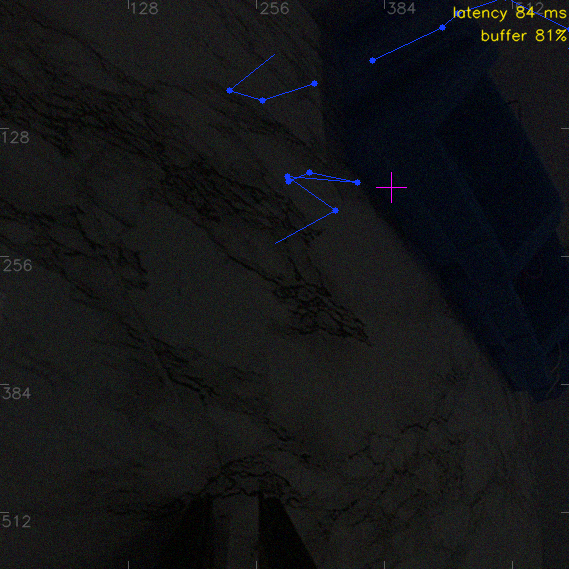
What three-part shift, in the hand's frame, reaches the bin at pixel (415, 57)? 109 mm right, 127 mm up, 193 mm forward
